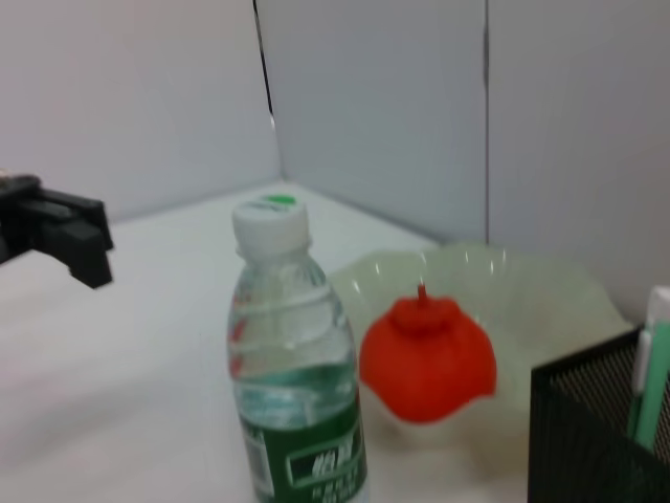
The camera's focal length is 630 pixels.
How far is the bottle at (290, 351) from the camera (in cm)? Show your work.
Physical span ≈ 5.8 cm
Endpoints: (227, 358), (353, 345)
Span in the image = √((353 - 227)² + (358 - 345)²) = 127 px
Distance from the camera = focal length × physical span / span in the image = 630 × 5.8 / 127 = 28.8 cm
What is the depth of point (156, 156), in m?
0.821
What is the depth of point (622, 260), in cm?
49.0
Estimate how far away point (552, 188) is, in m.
0.524
